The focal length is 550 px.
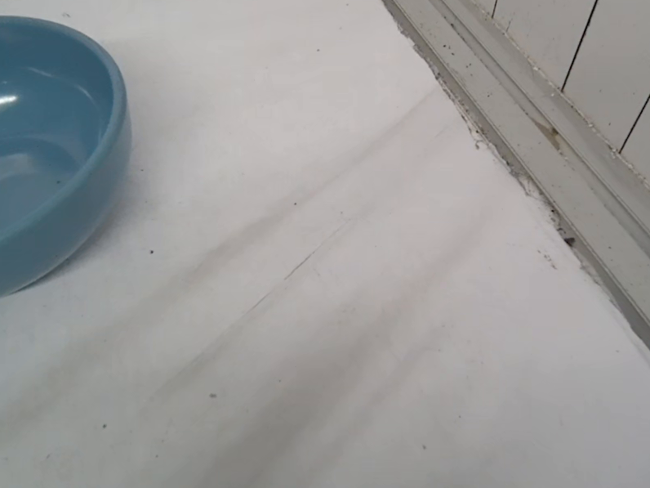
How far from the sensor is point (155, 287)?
201mm

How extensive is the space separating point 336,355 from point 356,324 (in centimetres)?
1.3

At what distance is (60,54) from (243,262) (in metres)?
0.109

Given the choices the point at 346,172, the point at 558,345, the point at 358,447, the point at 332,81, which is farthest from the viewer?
the point at 332,81

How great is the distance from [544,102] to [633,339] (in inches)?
6.01

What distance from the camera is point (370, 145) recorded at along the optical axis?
248 millimetres

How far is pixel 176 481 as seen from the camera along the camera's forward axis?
16.3 centimetres

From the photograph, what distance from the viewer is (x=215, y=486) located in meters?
0.162

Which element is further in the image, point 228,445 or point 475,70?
point 475,70

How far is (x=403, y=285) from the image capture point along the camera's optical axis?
0.666 feet

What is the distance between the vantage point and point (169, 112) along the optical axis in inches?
10.20

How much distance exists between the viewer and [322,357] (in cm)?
18.5

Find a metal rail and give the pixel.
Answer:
(609, 203)

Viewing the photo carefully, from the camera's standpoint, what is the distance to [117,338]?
18.9 cm

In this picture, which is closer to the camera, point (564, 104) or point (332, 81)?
point (332, 81)

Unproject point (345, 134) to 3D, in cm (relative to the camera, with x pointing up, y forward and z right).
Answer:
(4.7, 25.2, 1.0)

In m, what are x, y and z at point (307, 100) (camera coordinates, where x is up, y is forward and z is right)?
(0.066, 0.267, -0.008)
